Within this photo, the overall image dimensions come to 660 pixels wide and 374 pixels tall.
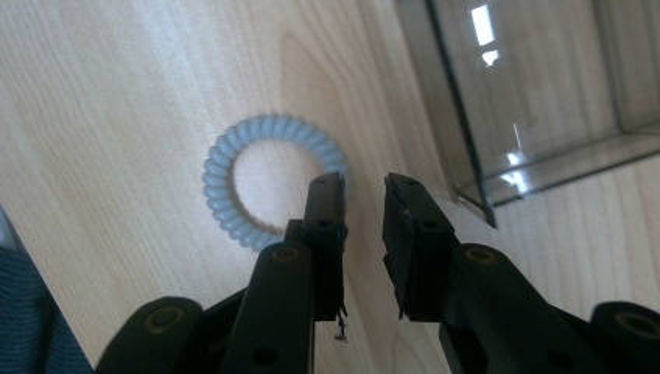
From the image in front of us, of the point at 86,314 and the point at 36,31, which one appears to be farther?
the point at 86,314

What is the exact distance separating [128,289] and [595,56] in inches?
7.97

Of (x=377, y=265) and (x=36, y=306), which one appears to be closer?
(x=377, y=265)

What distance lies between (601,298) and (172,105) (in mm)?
193

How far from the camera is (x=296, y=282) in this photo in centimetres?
6.2

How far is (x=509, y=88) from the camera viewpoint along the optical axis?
0.13 m

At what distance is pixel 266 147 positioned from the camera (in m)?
0.13

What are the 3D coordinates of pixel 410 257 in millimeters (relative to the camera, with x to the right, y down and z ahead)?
(18, 16, 76)

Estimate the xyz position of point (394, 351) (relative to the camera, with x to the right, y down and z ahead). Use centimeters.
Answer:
(2.8, 7.2, 14.7)

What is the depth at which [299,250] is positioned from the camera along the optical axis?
0.07m

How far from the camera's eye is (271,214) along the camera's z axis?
0.437ft

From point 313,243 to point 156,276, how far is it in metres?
0.09

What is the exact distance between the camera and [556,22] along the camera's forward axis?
4.80 inches

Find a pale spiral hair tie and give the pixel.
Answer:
(268, 181)

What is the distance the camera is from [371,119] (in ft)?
0.42

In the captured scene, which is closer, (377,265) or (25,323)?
(377,265)

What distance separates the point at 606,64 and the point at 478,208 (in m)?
0.07

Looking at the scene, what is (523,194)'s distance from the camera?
134 mm
